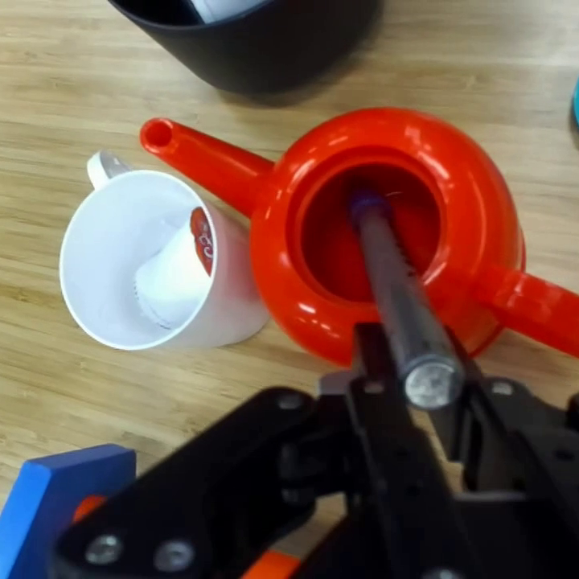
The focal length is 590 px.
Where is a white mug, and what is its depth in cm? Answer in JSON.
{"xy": [240, 301], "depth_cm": 24.4}
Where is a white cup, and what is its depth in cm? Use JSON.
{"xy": [177, 277], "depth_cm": 26.5}
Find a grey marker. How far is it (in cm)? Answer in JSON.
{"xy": [398, 293], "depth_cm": 16.4}
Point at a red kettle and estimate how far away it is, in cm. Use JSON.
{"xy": [486, 185], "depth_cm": 19.4}
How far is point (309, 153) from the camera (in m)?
0.21
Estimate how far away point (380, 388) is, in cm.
12.6
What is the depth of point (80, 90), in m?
0.36
